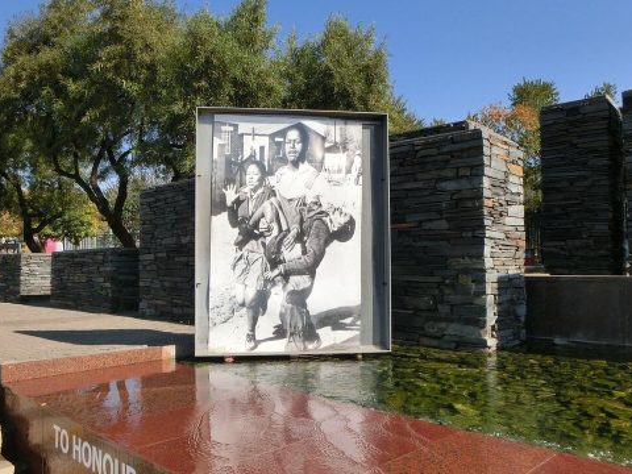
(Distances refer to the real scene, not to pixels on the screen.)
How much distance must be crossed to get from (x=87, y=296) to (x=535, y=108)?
91.0 feet

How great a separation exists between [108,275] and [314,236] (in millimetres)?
8166

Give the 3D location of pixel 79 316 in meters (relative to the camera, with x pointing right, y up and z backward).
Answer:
(-5.00, -1.69, -11.41)

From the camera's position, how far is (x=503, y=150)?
7.10 m

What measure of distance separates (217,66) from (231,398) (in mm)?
10584

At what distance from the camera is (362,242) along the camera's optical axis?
6.35 m

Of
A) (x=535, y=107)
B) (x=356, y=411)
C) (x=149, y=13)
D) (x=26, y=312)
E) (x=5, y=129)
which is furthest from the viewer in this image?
(x=535, y=107)

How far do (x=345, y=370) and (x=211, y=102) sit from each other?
9454mm

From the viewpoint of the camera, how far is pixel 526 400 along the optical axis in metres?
4.37

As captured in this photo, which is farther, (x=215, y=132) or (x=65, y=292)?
(x=65, y=292)

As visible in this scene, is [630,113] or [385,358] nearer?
[385,358]

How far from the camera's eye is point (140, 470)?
9.96ft

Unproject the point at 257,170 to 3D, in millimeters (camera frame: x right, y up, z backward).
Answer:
(-657, 743, -6126)

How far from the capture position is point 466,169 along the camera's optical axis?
677 cm

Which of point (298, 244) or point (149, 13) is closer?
point (298, 244)

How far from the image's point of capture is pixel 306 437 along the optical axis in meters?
3.44

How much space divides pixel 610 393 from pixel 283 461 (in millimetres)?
2996

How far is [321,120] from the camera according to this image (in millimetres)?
6301

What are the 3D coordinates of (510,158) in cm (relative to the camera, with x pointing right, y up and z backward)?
(248, 100, -720)

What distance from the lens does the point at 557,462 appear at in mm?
2984

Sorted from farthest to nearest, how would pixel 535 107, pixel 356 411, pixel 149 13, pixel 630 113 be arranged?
1. pixel 535 107
2. pixel 149 13
3. pixel 630 113
4. pixel 356 411

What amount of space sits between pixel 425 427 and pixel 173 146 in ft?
44.8

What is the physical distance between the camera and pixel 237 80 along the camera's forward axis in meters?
13.7
